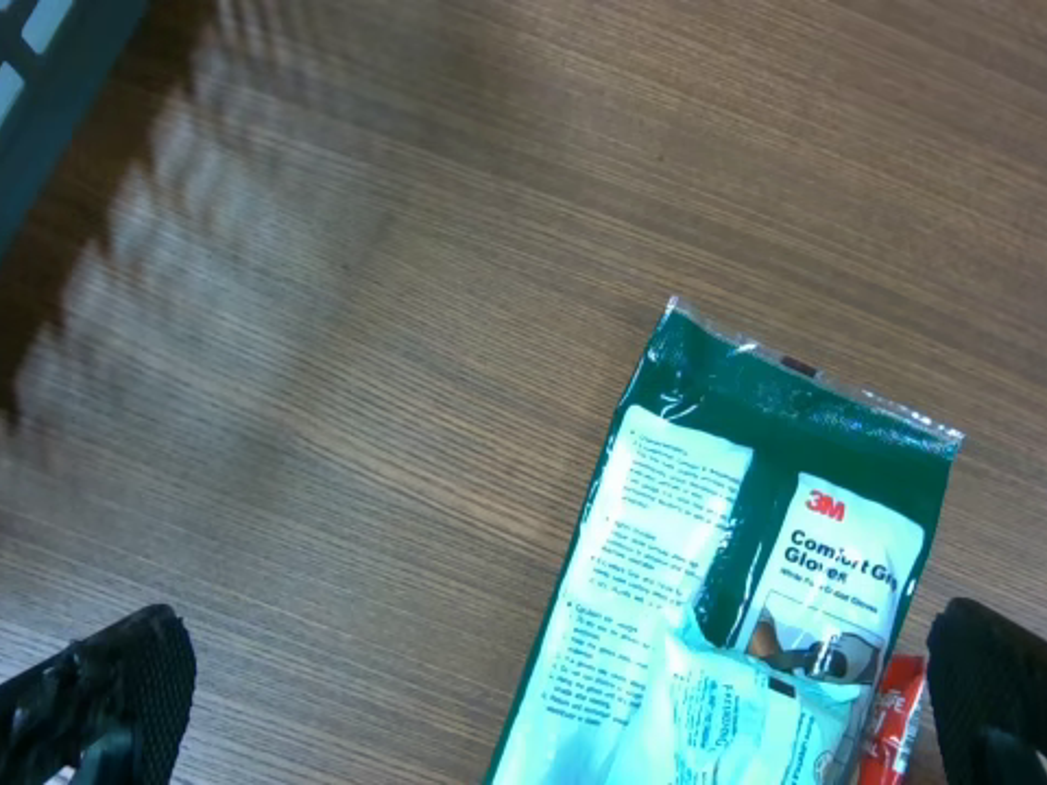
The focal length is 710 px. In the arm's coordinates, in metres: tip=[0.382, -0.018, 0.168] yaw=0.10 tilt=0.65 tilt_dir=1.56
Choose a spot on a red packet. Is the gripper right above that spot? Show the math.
Red packet: pixel (893, 729)
Going straight down, the gripper lands at: (517, 571)
Gap right in the image ≈ 0.130 m
Gap up in the image ≈ -0.051 m
Image right, in the arm's axes = (cos(yaw), sin(yaw)) = (cos(0.10), sin(0.10)) = (0.995, 0.100)
Image up, in the arm's axes = (-sin(yaw), cos(yaw)) = (-0.100, 0.995)
Move = gap right · image right + gap up · image up = 0.130 · (0.995, 0.100) + (-0.051) · (-0.100, 0.995) = (0.134, -0.038) m
Goal = tip + move = (0.382, -0.018) + (0.134, -0.038) = (0.516, -0.056) m
Distance to move = √(0.134² + (-0.038)²) = 0.139 m
Lined up (within 0.02 m)? 0.139 ≥ 0.02, so no
